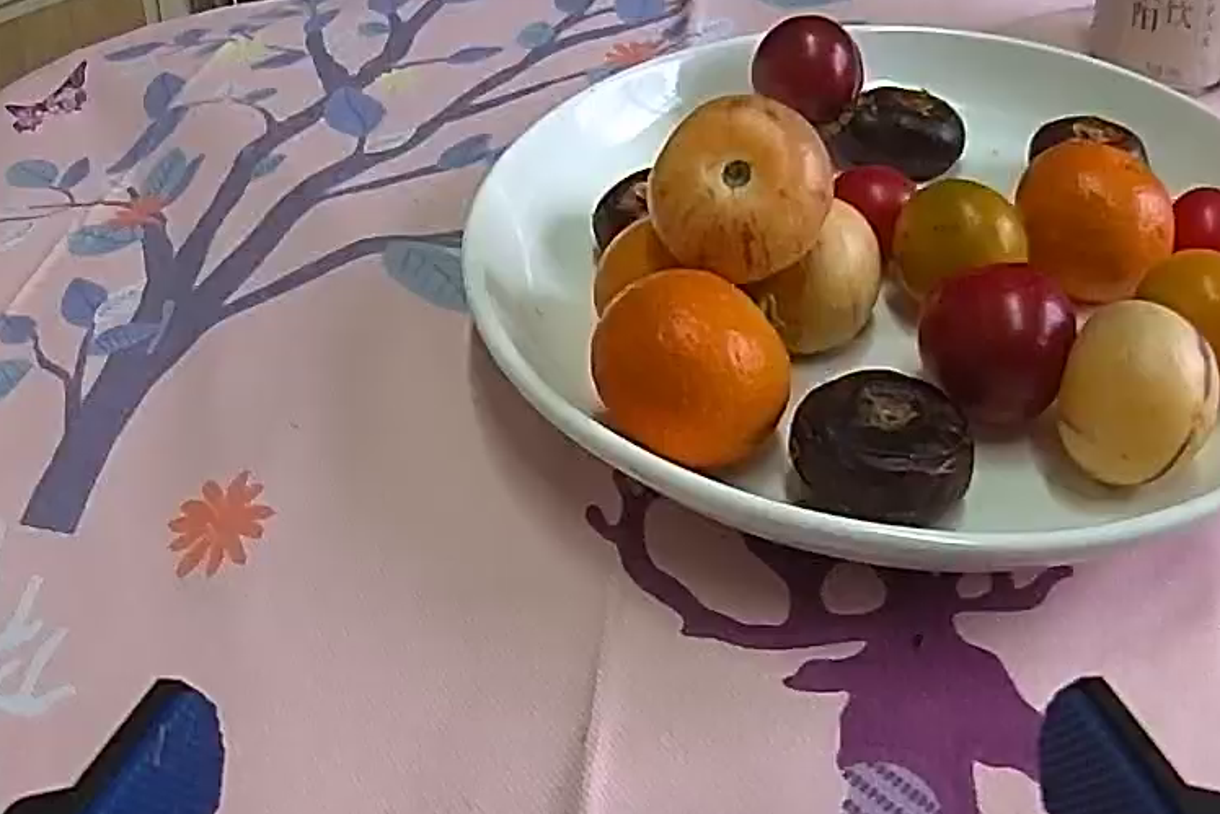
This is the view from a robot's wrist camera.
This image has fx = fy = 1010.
To centre the pale yellow fruit at [1145, 379] in the photo, should the pale yellow fruit at [1145, 379] be slid right or left, as seen from the camera? left
If a card slides sideways across the lens and the pale yellow fruit at [1145, 379] is still visible after the larger orange at [684, 349] is hidden, which side did the card come from, right or left? left
